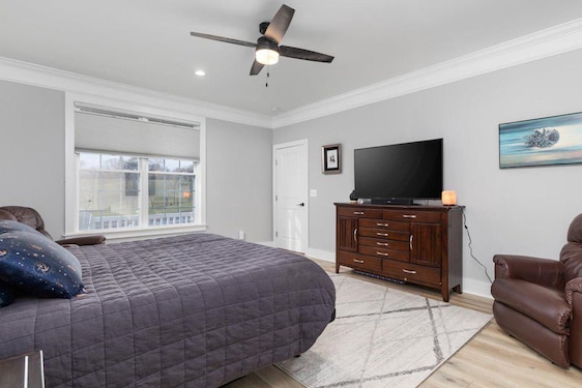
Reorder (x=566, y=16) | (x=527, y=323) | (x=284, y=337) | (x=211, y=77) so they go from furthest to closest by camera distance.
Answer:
(x=211, y=77), (x=566, y=16), (x=527, y=323), (x=284, y=337)

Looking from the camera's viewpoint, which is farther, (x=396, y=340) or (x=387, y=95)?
(x=387, y=95)

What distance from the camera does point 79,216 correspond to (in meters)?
4.05

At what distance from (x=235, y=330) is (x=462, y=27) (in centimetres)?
313

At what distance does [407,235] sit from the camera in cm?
340

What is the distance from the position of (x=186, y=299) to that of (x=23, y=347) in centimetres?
57

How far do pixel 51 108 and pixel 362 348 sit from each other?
14.6 ft

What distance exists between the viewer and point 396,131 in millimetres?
4044

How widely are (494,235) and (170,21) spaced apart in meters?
3.86

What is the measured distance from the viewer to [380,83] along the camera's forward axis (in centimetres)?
409

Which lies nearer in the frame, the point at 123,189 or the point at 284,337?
the point at 284,337

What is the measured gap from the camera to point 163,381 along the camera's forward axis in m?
1.34

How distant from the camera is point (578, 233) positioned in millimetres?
2394

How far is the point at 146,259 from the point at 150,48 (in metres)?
2.29

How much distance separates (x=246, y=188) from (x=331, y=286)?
12.6 ft

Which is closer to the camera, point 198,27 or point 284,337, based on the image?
point 284,337

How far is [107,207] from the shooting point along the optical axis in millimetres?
4292

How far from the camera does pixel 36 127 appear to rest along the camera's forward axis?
3713 mm

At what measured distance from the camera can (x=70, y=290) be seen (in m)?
1.34

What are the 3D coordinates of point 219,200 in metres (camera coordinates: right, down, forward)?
(-1.25, 0.11, 5.26)

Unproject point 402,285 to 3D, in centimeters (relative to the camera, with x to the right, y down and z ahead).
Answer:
(138, 113, 365)

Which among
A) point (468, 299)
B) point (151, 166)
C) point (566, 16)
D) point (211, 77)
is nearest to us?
point (566, 16)

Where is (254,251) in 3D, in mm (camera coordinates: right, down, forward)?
(-272, 434, 2243)
